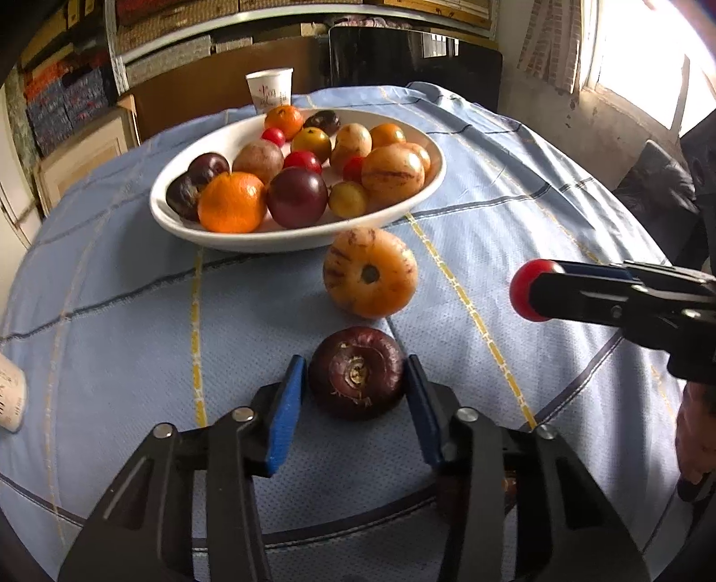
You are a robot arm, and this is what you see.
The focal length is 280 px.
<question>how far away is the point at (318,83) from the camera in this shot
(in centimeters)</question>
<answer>95.6 cm.</answer>
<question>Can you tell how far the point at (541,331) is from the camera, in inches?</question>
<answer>5.7 in.</answer>
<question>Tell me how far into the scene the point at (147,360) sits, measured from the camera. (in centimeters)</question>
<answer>12.7 cm.</answer>
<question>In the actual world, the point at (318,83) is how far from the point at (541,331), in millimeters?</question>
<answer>1290 mm.</answer>
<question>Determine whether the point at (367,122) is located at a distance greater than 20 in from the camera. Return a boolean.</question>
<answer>False</answer>
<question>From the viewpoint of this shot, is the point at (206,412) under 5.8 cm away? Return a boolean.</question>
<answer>False</answer>
